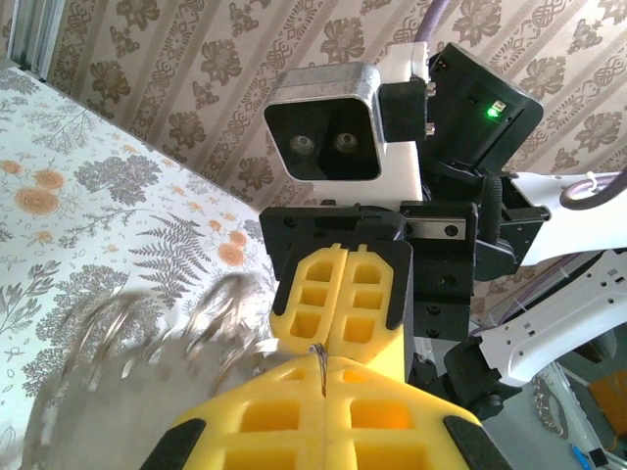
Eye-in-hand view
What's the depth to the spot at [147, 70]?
61.7cm.

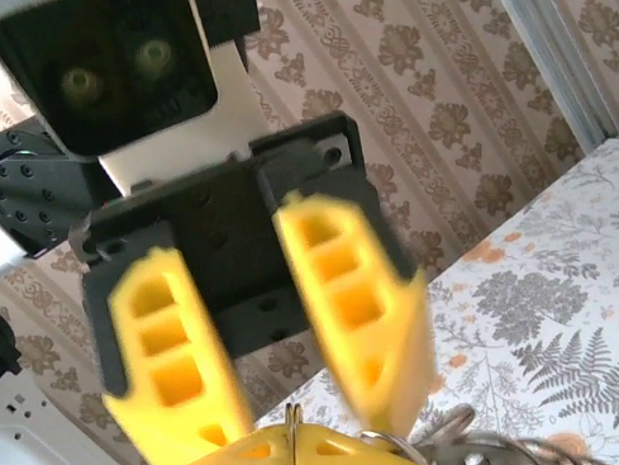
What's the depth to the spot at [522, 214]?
73.9cm.

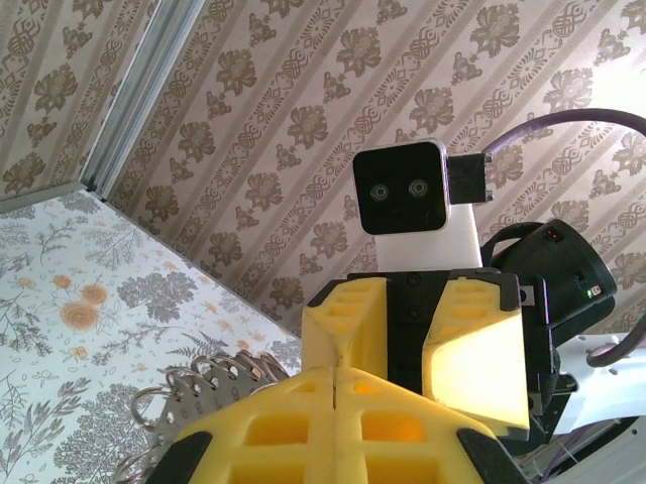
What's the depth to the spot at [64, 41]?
46.6cm.

